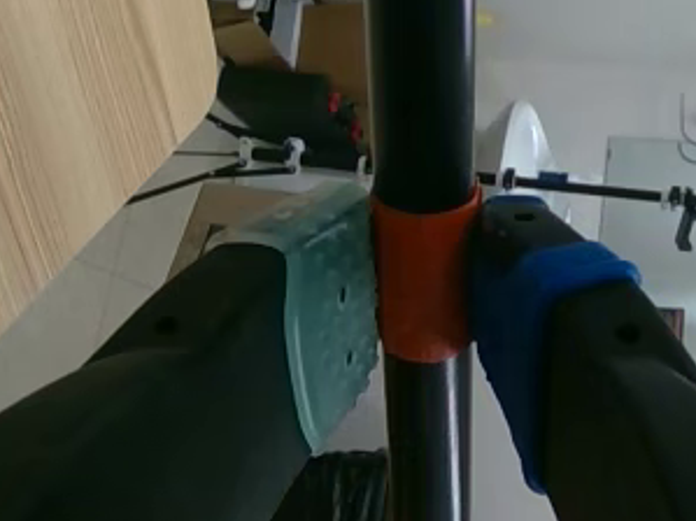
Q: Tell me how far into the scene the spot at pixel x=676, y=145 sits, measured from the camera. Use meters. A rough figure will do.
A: Its depth is about 2.44m.
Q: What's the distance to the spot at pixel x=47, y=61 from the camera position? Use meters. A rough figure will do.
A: 0.50m or so.
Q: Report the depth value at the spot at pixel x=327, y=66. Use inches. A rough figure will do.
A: The camera is 93in from the spot at pixel x=327, y=66.
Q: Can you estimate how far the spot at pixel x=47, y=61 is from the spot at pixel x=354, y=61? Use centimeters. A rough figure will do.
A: Roughly 188cm in a straight line.
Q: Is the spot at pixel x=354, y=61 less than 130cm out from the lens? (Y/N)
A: N
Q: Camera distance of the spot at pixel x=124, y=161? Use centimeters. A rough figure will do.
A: Looks like 58cm.
